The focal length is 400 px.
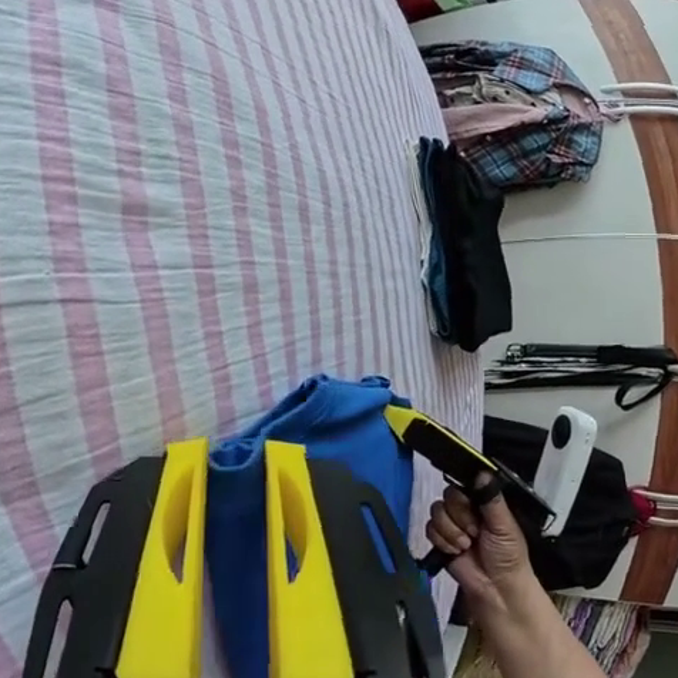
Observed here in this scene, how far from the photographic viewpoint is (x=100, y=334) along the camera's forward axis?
14.4 centimetres

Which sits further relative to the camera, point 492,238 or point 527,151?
point 527,151

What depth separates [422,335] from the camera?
1.938 ft

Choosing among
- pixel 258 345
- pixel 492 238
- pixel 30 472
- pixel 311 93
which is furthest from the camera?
pixel 492 238

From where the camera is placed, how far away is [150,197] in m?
0.18

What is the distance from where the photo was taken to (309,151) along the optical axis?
333 mm

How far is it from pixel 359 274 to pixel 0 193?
0.32 meters

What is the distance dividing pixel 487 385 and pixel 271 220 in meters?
1.58

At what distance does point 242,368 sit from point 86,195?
12.6 centimetres

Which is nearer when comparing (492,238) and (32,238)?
(32,238)

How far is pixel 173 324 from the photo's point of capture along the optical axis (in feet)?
0.60

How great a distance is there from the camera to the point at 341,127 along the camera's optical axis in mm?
403

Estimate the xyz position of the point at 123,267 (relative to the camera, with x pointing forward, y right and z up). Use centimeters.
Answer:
(15.8, -9.0, 3.5)

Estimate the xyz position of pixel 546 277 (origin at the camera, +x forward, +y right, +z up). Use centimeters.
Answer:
(156.1, 82.8, 27.5)

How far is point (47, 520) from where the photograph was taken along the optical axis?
0.366 ft

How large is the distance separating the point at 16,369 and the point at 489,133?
1570 millimetres

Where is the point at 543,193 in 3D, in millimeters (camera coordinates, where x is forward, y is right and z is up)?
(1516, 821, 596)

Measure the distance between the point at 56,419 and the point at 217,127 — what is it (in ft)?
0.64

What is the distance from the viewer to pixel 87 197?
0.476ft

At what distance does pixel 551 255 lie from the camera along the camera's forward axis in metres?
1.54

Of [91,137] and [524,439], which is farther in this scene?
[524,439]

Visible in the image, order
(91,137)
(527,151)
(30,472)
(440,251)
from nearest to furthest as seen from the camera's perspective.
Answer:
(30,472) < (91,137) < (440,251) < (527,151)

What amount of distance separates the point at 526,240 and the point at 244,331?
1.62 m
